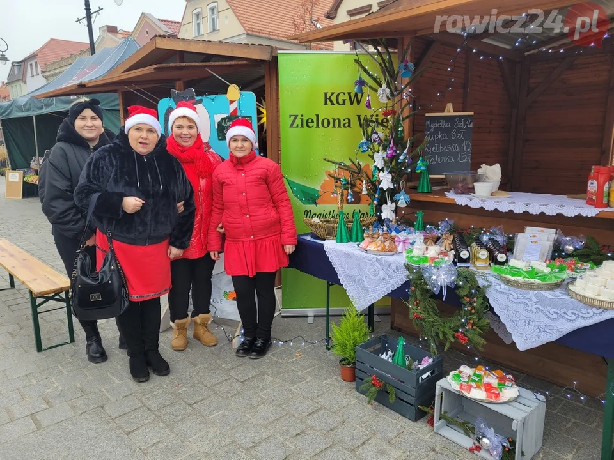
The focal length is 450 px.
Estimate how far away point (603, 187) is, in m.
2.568
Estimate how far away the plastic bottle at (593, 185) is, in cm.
265.8
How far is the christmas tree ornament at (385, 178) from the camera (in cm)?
326.6
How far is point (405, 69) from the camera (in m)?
3.209
